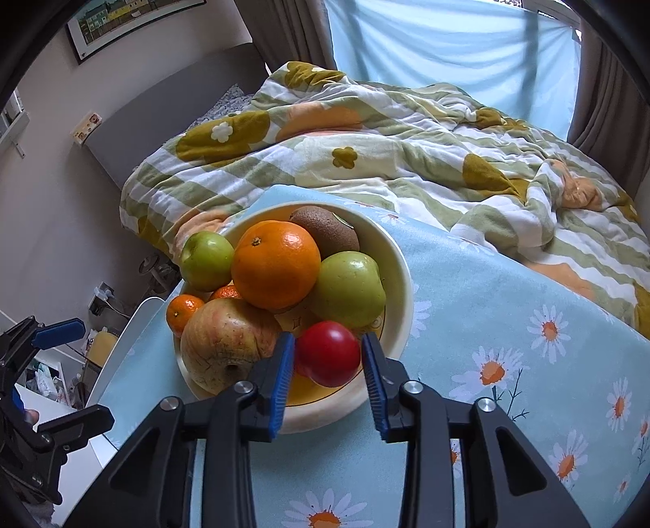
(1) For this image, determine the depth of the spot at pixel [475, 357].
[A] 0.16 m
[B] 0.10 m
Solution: [A] 0.16 m
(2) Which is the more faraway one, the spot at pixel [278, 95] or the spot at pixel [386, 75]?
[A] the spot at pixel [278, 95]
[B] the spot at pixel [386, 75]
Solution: [B] the spot at pixel [386, 75]
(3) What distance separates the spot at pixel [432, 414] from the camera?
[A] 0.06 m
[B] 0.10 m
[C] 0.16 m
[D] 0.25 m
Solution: [A] 0.06 m
